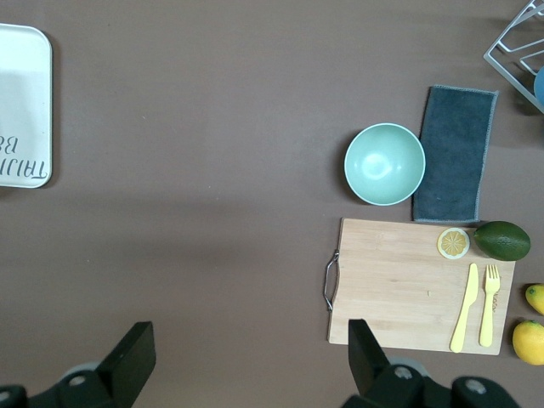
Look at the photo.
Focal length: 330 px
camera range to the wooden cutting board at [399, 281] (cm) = 59.9
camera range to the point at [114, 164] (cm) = 57.3
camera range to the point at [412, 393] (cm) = 9.4
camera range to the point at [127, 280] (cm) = 59.7
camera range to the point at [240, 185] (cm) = 58.2
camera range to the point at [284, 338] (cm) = 61.5
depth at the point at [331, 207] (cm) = 59.1
